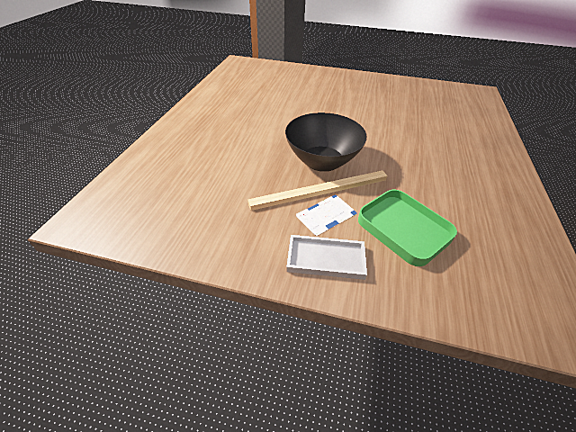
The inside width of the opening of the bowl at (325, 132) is 0.144 metres.
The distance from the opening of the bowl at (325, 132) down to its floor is 0.055 metres.
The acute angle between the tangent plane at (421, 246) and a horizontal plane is 0°.
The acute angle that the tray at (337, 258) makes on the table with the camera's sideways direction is 6°.
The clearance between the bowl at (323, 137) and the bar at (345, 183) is 0.024 metres.
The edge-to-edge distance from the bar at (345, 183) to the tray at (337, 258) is 0.078 metres.
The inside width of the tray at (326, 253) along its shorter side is 0.049 metres.
